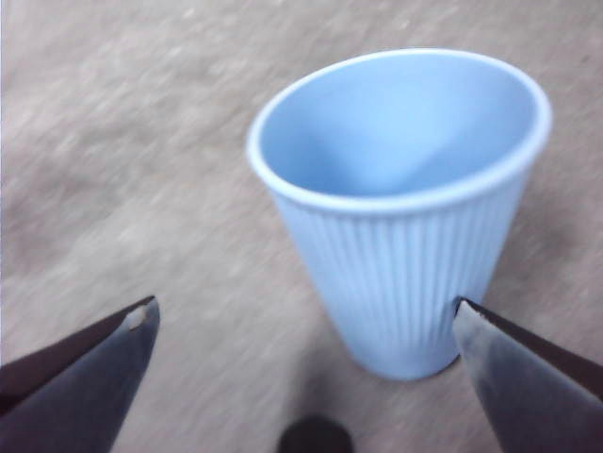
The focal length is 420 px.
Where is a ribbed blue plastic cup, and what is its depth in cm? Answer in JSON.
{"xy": [394, 156], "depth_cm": 16.1}
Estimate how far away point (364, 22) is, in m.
0.39
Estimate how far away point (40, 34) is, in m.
0.50
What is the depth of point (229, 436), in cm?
17.8
